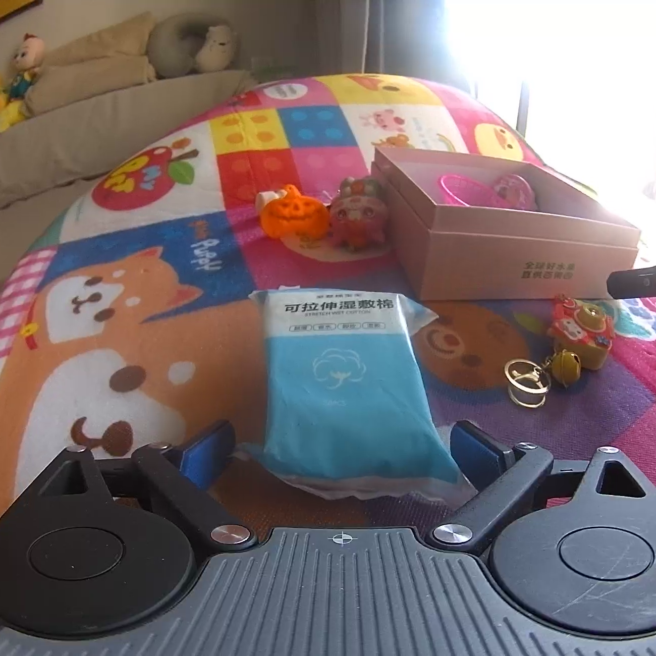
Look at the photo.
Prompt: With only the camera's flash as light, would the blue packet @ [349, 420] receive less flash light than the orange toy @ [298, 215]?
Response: No.

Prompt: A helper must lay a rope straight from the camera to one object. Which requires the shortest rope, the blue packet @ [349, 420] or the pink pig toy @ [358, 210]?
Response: The blue packet.

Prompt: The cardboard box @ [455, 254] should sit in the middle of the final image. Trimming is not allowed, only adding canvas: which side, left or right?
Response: Right.

